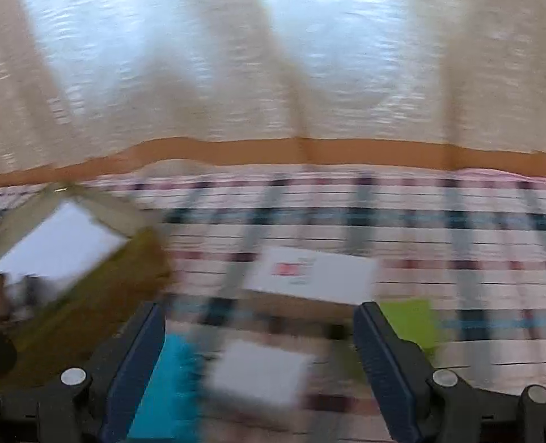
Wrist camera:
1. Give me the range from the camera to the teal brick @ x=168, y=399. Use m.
0.145 m
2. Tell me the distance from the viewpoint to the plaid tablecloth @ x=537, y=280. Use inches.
7.7 in
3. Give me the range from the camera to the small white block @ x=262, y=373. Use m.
0.162 m
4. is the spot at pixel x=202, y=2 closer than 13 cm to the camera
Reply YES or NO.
NO
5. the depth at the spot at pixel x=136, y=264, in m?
0.225 m
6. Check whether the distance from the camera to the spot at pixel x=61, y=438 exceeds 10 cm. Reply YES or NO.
NO
